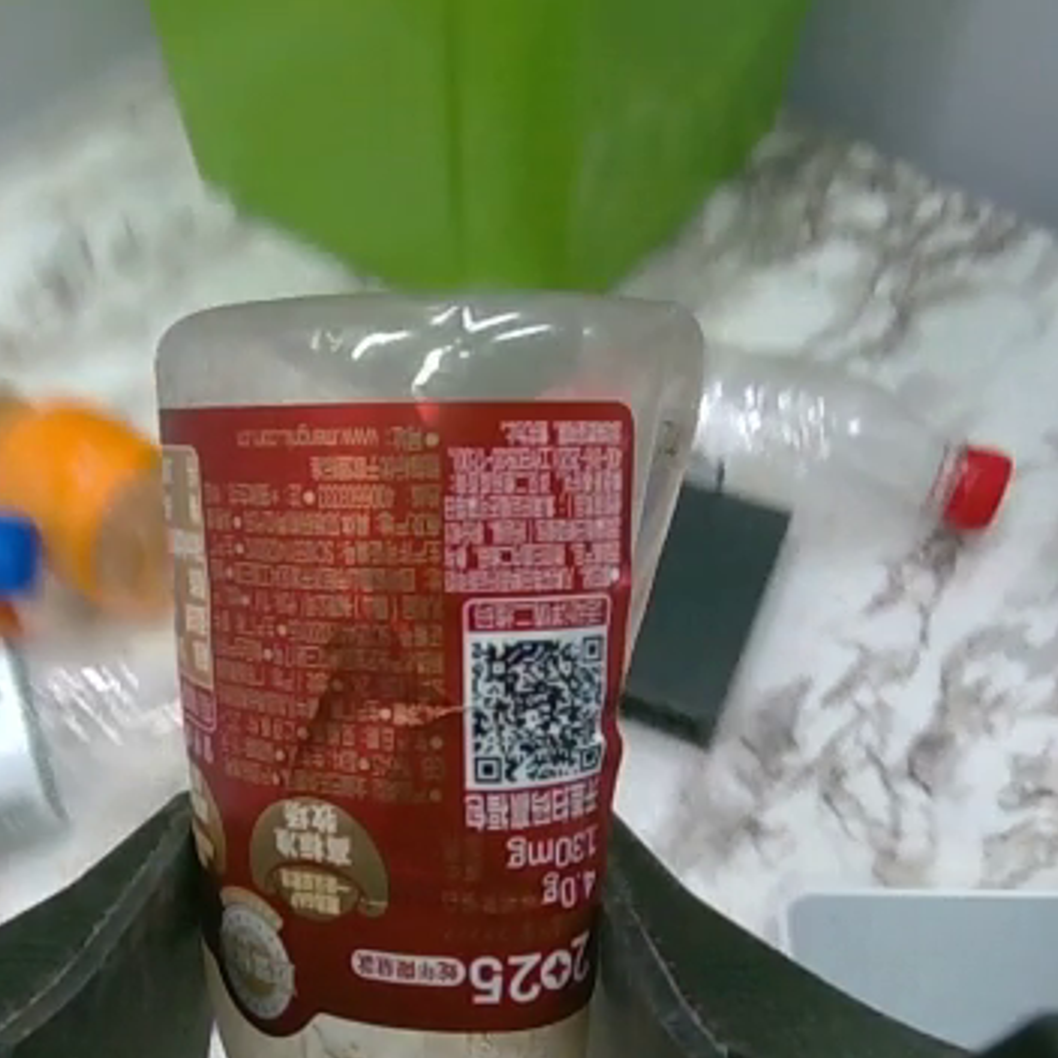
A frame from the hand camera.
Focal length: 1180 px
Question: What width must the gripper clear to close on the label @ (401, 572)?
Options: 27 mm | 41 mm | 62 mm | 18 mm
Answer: 41 mm

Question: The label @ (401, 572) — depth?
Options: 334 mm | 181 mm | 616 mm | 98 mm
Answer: 98 mm

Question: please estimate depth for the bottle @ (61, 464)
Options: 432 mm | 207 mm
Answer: 432 mm

